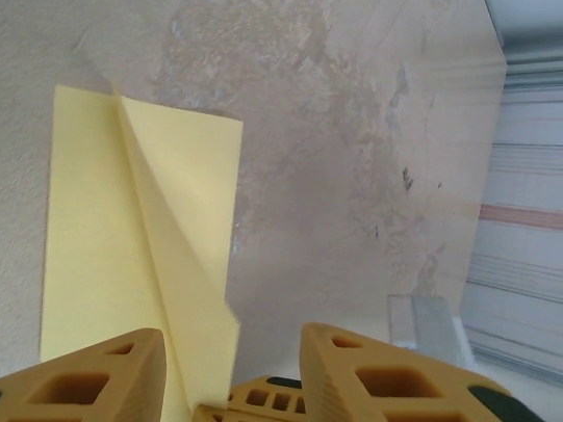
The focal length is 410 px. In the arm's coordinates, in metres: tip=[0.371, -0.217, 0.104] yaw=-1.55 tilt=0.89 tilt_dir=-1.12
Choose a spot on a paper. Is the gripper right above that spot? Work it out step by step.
Paper: pixel (143, 174)
Where the gripper would land: (59, 267)
Gap right in the image ≈ 0.038 m
Gap up in the image ≈ 0.032 m
Image right, in the arm's axes = (cos(yaw), sin(yaw)) = (cos(-1.55), sin(-1.55)) = (0.021, -1.000)
Image up, in the arm's axes = (-sin(yaw), cos(yaw)) = (1.000, 0.021)
Move = gap right × image right + gap up × image up = 0.038 × (0.021, -1.000) + 0.032 × (1.000, 0.021) = (0.033, -0.037) m
Target = tip + move = (0.371, -0.217) + (0.033, -0.037) = (0.404, -0.254) m
Length of the move = √(0.033² + (-0.037)²) = 0.050 m
Lined up (within 0.02 m)? 0.050 ≥ 0.02, so no
